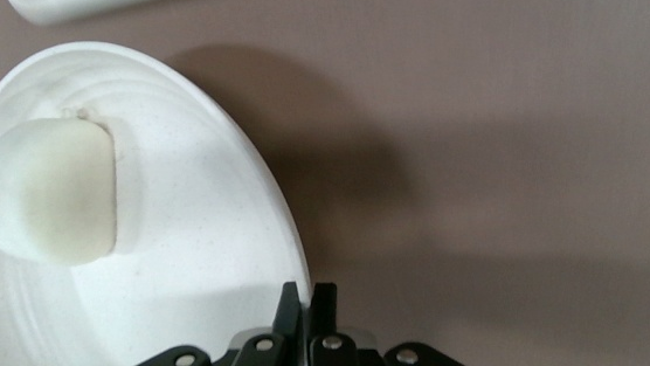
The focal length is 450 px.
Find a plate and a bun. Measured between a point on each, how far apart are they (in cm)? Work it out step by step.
Plate: at (173, 329), depth ≈ 20.0 cm
Bun: at (52, 191), depth ≈ 19.7 cm
Gap in the image plane ≈ 8.1 cm
Depth gap = 20.0 − 19.7 = 0.3 cm
Straight-line distance = √(gap in the image plane² + depth gap²) = √(8.1² + 0.3²) = 8.1 cm
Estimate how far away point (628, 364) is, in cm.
15.5
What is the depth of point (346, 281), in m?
0.195
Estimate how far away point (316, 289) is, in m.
0.156
